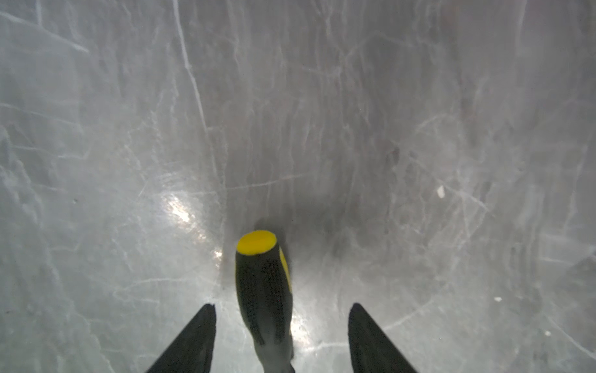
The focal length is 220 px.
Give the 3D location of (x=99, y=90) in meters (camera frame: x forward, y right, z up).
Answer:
(0.091, -0.088, 0.040)

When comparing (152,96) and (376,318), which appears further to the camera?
(376,318)

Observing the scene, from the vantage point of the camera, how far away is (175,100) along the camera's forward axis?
95 mm

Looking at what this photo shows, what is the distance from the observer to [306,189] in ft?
0.35

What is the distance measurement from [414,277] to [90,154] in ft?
0.56

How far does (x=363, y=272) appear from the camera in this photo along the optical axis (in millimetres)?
115

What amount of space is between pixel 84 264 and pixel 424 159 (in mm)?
175

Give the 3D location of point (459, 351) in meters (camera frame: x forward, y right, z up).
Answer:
(0.127, 0.091, -0.087)

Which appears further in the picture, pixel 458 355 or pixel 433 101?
pixel 458 355

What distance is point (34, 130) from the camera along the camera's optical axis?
91 mm

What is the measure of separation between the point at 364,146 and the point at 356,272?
60 mm

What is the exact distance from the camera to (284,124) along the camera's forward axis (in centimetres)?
10.0

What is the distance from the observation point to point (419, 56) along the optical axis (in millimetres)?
102

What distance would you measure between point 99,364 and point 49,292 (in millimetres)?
45

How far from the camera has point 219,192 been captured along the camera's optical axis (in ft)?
0.34

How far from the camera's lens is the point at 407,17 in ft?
0.32

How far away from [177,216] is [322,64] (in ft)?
0.31

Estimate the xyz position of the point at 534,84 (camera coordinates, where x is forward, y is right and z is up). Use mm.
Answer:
(108, 108, 44)

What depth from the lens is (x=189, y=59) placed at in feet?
0.30

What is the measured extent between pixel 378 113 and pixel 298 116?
3.7 cm

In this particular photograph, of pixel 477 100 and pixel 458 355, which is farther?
pixel 458 355
